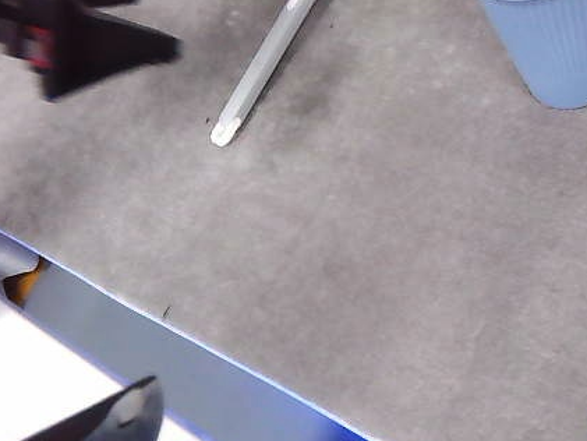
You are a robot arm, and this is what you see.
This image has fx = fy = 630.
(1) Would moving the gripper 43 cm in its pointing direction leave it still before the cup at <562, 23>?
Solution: No.
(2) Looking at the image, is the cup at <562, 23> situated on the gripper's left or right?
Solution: Right.
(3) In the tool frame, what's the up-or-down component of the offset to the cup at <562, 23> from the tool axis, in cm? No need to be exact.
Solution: 7 cm up.
